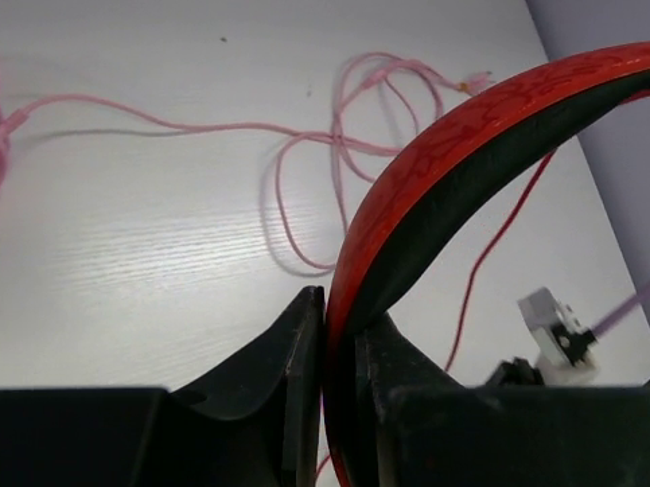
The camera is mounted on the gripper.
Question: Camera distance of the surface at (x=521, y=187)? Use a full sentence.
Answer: From the look of it, the surface at (x=521, y=187) is 68.7 centimetres from the camera.

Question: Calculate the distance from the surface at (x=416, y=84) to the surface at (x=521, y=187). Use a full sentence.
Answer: The actual distance between the surface at (x=416, y=84) and the surface at (x=521, y=187) is close to 19.7 centimetres.

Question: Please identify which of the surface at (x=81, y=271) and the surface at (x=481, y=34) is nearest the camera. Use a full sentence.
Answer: Of the surface at (x=81, y=271) and the surface at (x=481, y=34), the camera is closer to the surface at (x=81, y=271).

